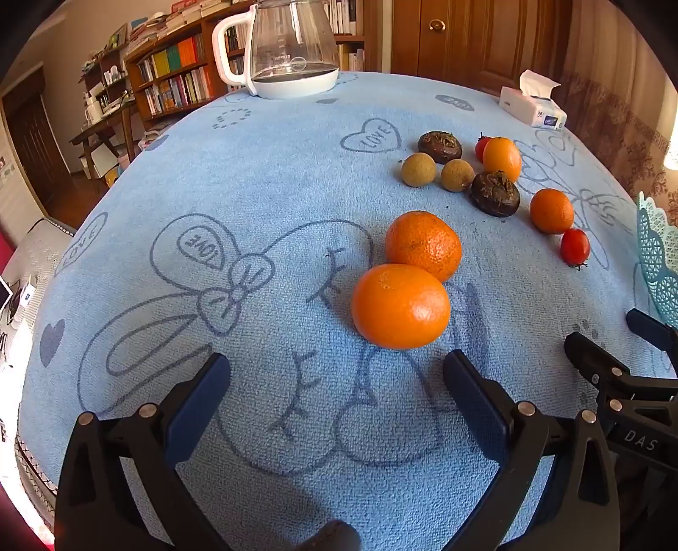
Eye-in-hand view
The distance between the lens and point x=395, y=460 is 8.3 cm.
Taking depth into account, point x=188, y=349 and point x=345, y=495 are 9.7 cm apart.
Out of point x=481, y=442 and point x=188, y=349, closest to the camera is point x=481, y=442.
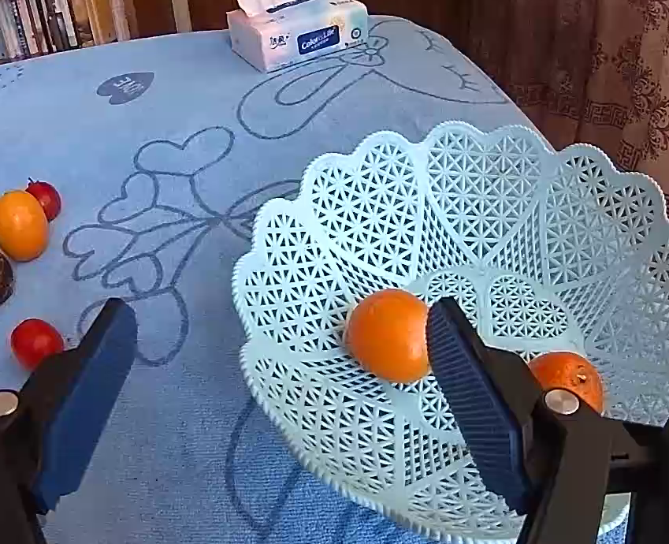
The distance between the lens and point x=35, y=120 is 38.9 cm.
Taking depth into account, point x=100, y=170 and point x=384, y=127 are 21.9 cm apart.
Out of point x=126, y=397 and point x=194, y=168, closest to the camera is point x=126, y=397.
